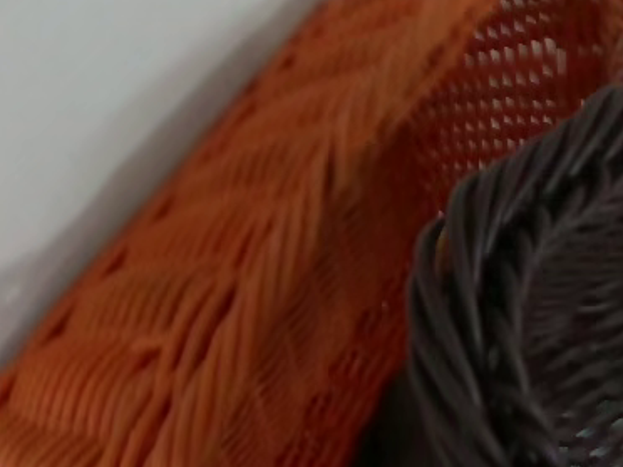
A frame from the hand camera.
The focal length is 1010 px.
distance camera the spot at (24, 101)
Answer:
~0.254 m
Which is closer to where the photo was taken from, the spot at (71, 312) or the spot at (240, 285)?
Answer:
the spot at (240, 285)
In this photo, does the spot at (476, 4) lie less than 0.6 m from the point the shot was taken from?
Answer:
yes
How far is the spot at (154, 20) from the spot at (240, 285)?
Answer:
~0.108 m
